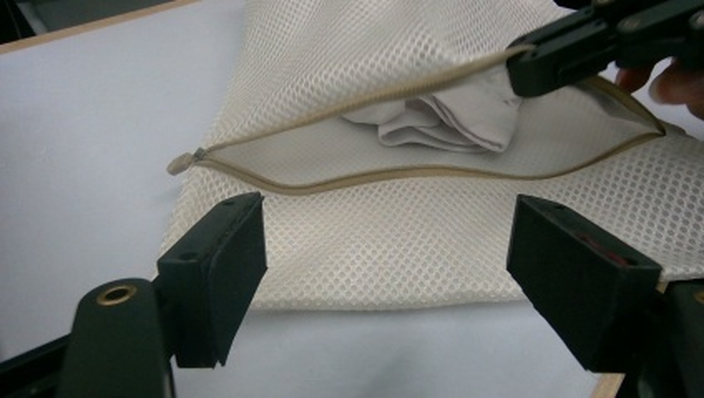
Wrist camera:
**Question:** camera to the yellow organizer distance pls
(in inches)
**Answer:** Not found.

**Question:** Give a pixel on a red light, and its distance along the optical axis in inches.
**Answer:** Not in frame.

**Question:** quick q: the pale folded cloth under 4.9 in from the cam? Write 1 for yes and 0 for no.
**Answer:** 0

**Question:** Give me the difference in range between the spot at (178, 25) and the spot at (274, 223), the first being farther. (in inches)
**Answer:** 7.5

